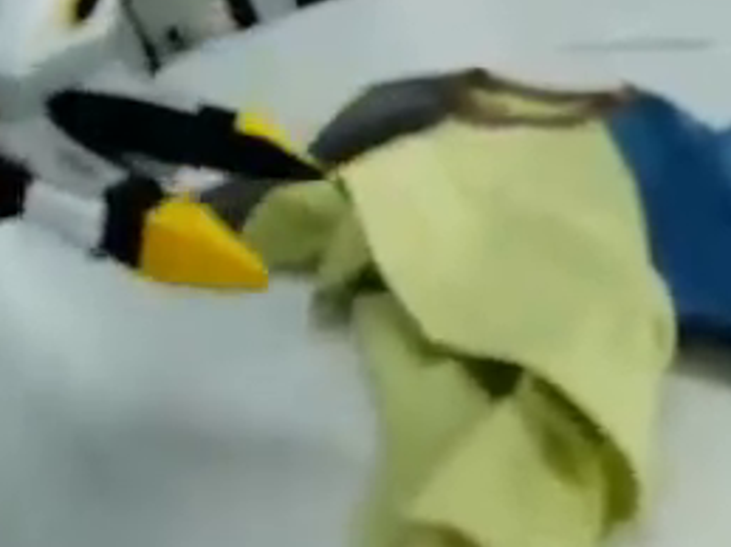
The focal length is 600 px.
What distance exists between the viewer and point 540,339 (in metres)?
0.166

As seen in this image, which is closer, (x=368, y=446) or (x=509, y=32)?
(x=368, y=446)

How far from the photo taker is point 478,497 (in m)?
0.140

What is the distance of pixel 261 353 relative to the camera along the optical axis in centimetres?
29.5

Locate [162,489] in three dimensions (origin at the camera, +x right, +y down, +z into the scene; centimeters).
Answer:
(-9.8, 9.4, 25.0)

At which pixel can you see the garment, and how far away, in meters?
(517, 334), 0.175 meters

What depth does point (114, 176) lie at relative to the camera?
22.4 cm

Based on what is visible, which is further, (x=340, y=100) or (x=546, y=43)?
(x=340, y=100)

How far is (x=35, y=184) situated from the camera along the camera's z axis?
0.213m

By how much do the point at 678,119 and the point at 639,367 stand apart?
0.202 meters

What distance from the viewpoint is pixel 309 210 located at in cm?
32.4

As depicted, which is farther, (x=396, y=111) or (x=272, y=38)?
(x=272, y=38)

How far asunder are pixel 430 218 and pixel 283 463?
0.115 m

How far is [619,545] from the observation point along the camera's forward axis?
144 millimetres

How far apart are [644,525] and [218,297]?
0.282m

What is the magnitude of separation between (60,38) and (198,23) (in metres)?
5.810

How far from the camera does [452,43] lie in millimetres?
607

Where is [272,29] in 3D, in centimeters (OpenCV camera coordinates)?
(-24.5, -55.9, 130.1)
